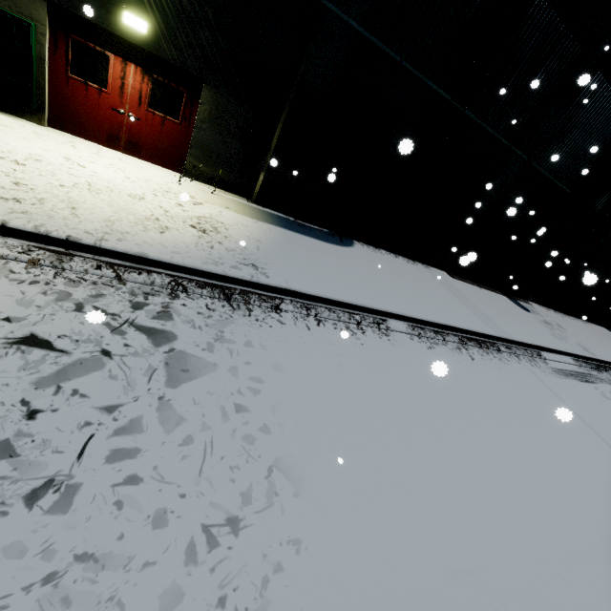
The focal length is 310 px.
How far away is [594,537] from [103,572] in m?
6.47

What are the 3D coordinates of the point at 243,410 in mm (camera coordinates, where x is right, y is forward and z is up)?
(-739, 3668, -1267)

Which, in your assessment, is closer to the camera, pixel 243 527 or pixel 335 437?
pixel 243 527

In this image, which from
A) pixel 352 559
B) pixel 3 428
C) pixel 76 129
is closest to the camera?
pixel 3 428

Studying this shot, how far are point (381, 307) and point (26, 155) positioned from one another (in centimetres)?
767

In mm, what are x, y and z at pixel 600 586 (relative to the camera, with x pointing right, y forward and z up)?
(3799, 3928, -3615)

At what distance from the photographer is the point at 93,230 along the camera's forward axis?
4.75 metres

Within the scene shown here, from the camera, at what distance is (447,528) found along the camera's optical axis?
11.8 ft

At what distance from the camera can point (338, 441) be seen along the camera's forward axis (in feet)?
12.8

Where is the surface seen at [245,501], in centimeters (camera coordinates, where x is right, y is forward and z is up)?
(-57, 290, -186)

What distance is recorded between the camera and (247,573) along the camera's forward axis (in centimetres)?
248

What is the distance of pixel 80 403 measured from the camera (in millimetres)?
2943

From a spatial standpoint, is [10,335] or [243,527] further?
[10,335]

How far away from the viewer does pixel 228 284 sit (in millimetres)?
5547

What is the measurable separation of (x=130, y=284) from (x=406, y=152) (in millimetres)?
4229

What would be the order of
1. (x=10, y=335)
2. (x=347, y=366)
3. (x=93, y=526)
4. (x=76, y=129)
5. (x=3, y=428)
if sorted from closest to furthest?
(x=93, y=526) < (x=3, y=428) < (x=10, y=335) < (x=347, y=366) < (x=76, y=129)

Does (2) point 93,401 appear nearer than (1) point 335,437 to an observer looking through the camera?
Yes

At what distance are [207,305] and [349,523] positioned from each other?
353 cm

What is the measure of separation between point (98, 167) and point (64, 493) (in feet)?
21.8

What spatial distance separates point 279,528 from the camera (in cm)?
283

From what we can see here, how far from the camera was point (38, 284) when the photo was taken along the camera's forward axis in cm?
381

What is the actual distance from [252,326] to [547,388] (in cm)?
873

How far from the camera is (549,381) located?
29.9ft
